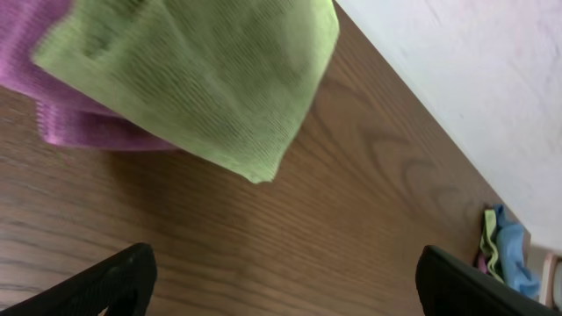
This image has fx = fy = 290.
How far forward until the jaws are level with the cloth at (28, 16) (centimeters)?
around 5.9 cm
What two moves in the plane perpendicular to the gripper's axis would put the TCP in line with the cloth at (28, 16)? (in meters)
left by 0.104 m and up by 0.073 m
